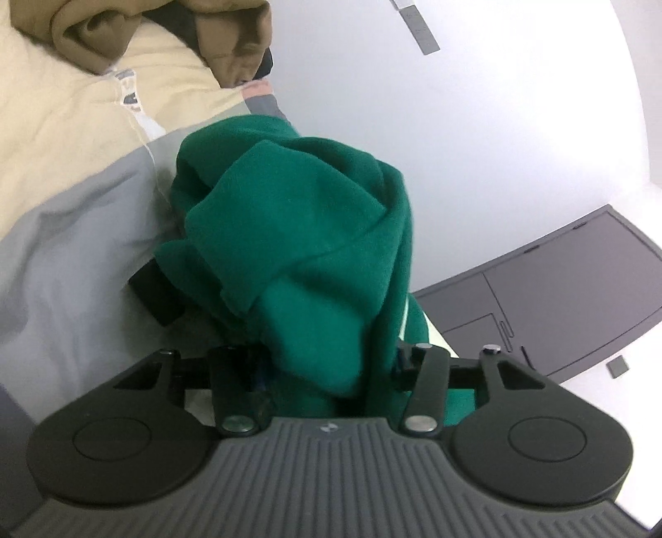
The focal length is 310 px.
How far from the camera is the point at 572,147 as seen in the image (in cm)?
131.4

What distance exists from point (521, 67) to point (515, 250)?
112.8 cm

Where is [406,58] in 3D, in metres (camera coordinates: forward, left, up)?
(1.193, -0.340, 0.988)

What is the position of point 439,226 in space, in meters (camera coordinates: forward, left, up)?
(1.696, -0.599, 0.237)

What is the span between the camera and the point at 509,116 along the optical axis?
1.291 m

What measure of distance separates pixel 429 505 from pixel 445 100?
1.612 metres

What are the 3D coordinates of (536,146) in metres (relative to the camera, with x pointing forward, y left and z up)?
(1.357, -1.120, 0.672)

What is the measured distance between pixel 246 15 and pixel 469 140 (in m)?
1.413

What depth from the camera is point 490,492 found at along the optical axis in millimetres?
39

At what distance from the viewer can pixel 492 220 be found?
5.390 feet

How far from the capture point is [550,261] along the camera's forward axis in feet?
5.067

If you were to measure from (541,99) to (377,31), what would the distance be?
3.049ft

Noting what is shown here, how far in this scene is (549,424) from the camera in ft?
0.166

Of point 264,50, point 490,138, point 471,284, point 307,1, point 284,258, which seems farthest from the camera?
point 471,284

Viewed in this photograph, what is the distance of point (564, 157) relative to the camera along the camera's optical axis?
1.360 m

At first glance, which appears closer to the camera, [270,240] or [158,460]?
[158,460]

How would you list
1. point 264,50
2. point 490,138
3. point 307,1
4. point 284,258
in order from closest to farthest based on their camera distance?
1. point 284,258
2. point 264,50
3. point 307,1
4. point 490,138

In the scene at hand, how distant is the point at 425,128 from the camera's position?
4.561ft

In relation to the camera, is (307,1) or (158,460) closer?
(158,460)

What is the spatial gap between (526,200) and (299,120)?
1.355m

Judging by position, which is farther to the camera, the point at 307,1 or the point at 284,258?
the point at 307,1

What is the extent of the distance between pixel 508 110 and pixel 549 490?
173.6 cm

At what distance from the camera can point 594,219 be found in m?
1.536
